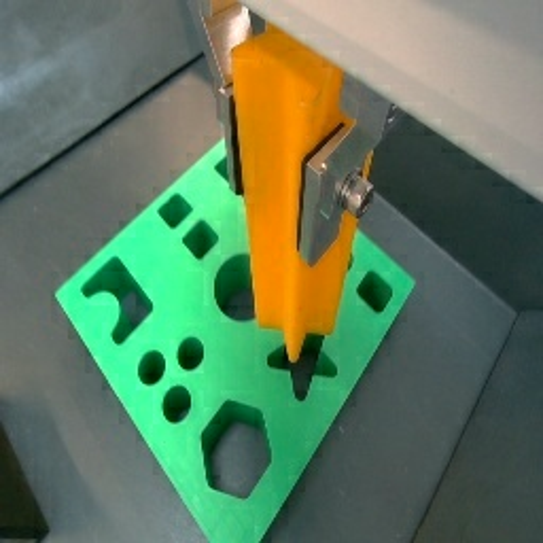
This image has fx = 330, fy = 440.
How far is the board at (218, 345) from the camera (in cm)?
27.1
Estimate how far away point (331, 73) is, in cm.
11.1
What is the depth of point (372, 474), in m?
0.280
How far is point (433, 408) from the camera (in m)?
0.303
